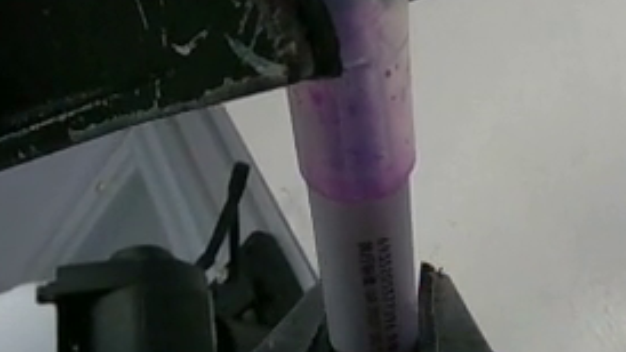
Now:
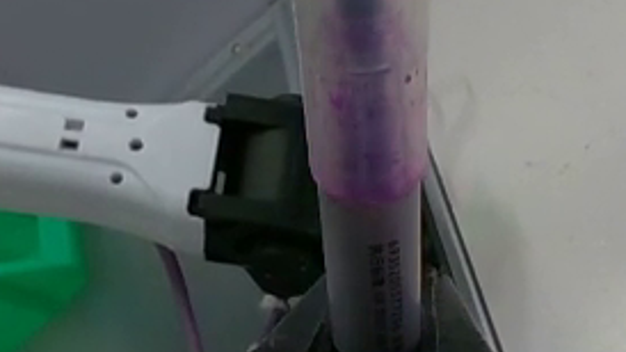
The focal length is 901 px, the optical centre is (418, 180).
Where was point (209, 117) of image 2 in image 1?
[41, 298]
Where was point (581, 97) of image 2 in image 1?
[437, 170]
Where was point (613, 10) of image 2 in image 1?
[449, 74]
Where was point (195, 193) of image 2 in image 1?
out of view
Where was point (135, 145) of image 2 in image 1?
out of view
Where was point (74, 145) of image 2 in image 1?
out of view
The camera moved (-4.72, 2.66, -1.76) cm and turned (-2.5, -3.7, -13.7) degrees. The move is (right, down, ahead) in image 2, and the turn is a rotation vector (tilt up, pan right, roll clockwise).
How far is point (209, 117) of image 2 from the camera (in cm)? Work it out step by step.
Match in image 1: (41, 298)
Lens distortion: small
Without the rotation = (41, 298) rotated by (2.5, 3.7, 13.7) degrees = (96, 173)
Parallax in x = 96 − 209 = -113 px
Pixels from centre = 96 − 418 = -322 px
Depth = (focal length × move right − pixels from centre × move ahead) ÷ parallax = (901 × (-4.72) − (-322) × (-1.76)) ÷ (-113) = (-4252.72 − 566.72) ÷ (-113) = -4819.44 ÷ (-113) = 42.6 cm
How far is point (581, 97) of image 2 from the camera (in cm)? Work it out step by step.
Match in image 1: (437, 170)
Lens distortion: small
Without the rotation = (437, 170) rotated by (2.5, 3.7, 13.7) degrees = (501, 143)
Parallax in x = 501 − 581 = -80 px
Pixels from centre = 501 − 418 = 83 px
Depth = (focal length × move right − pixels from centre × move ahead) ÷ parallax = (901 × (-4.72) − 83 × (-1.76)) ÷ (-80) = (-4252.72 − (-146.08)) ÷ (-80) = -4106.64 ÷ (-80) = 51.3 cm
